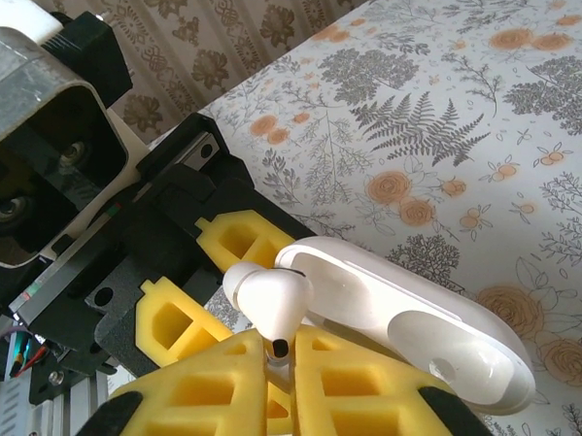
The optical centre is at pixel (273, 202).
Operator: How far is the earbud from the fingertips along the camera's axes (x right, y down, z forward)? Express x, y, z in cm as the signed offset from the fingertips to it.
Robot: (-0.4, -1.5, -1.0)
